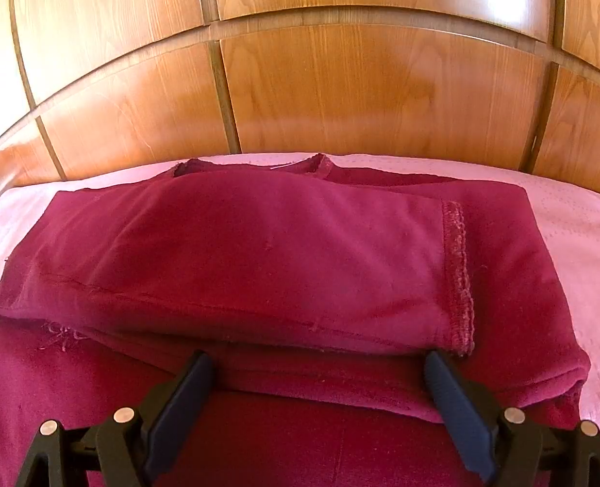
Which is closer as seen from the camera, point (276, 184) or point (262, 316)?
point (262, 316)

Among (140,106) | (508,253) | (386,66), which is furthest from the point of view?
(140,106)

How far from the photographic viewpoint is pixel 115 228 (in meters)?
0.160

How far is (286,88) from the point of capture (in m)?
0.306

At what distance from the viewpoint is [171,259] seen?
13.4 centimetres

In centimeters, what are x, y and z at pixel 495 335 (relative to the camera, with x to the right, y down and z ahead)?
(8.2, 3.7, 10.2)

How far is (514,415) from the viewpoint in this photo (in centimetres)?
5.7

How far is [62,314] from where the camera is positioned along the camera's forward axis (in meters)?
0.126

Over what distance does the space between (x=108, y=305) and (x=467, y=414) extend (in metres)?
0.152

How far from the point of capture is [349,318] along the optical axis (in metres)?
0.108

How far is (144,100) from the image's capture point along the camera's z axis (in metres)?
0.328

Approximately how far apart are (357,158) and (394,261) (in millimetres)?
213

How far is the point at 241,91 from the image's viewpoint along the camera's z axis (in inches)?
12.33

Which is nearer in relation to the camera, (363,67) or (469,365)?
(469,365)

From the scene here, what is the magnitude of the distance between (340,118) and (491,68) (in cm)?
19.1

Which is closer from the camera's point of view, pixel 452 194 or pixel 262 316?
pixel 262 316

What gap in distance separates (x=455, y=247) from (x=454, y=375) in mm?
69

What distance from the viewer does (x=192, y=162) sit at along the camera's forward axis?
275mm

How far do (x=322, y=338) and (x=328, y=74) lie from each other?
286 millimetres

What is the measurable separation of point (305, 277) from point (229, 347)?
0.043 m

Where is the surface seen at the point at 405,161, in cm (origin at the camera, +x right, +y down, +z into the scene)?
(11.3, -9.1, 30.4)

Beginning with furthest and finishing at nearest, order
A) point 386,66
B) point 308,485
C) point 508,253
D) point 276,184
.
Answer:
1. point 386,66
2. point 276,184
3. point 508,253
4. point 308,485

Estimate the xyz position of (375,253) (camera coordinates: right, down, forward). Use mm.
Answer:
(33, 4, 130)
